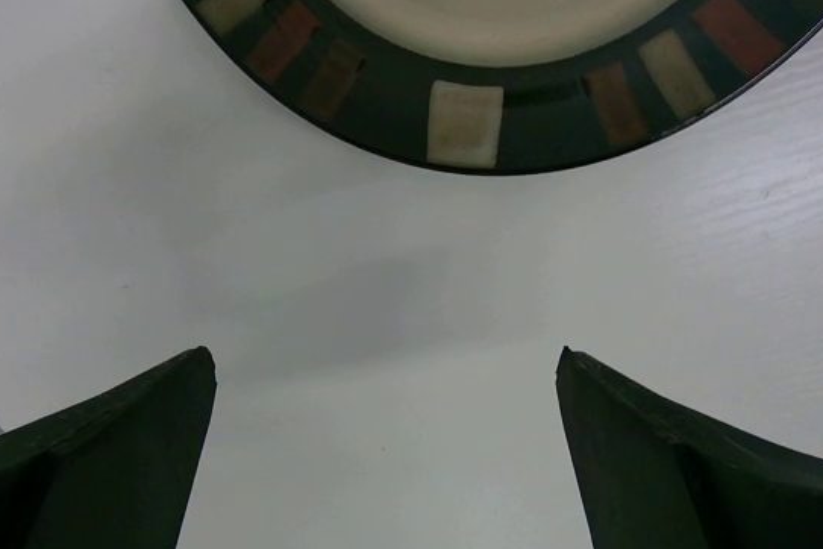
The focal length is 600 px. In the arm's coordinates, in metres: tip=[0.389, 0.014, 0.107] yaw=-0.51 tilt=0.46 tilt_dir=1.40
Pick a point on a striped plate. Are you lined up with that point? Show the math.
Striped plate: pixel (466, 125)
Spot straight below the gripper: (430, 233)
Offset right in the picture ≈ 0.014 m
Offset up in the picture ≈ 0.045 m
Picture right, in the arm's axes = (cos(yaw), sin(yaw)) = (cos(-0.51), sin(-0.51)) = (0.873, -0.488)
Picture up, in the arm's axes = (-sin(yaw), cos(yaw)) = (0.488, 0.873)
Move = offset right × picture right + offset up × picture up = 0.014 × (0.873, -0.488) + 0.045 × (0.488, 0.873) = (0.034, 0.032) m
Goal = tip + move = (0.389, 0.014) + (0.034, 0.032) = (0.423, 0.046) m
Distance to move = √(0.034² + 0.032²) = 0.047 m
Lined up (within 0.02 m)? 0.047 ≥ 0.02, so no
